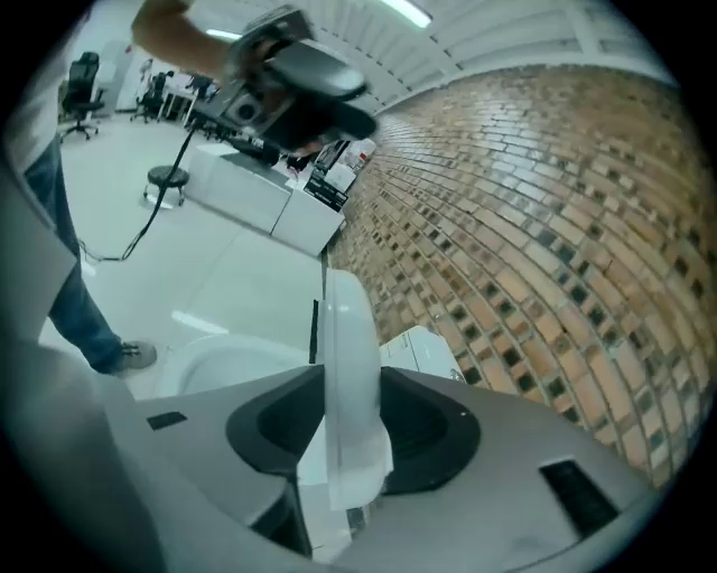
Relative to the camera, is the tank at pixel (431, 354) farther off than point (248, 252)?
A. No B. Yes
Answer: A
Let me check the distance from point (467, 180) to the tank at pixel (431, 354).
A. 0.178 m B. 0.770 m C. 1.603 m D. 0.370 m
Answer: B
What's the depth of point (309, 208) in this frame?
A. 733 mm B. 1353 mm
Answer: B
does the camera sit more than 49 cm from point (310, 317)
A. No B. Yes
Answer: B
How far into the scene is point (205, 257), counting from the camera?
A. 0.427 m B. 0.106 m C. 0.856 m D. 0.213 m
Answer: C
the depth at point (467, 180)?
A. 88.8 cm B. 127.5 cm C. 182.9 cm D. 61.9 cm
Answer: D
